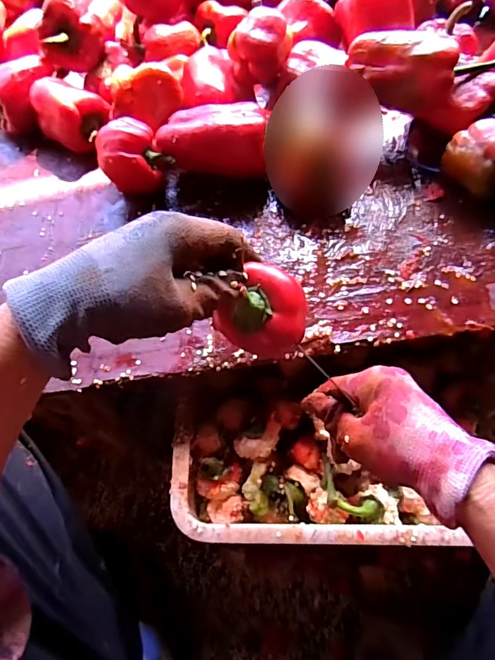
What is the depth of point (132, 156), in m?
0.461
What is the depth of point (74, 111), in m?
0.504
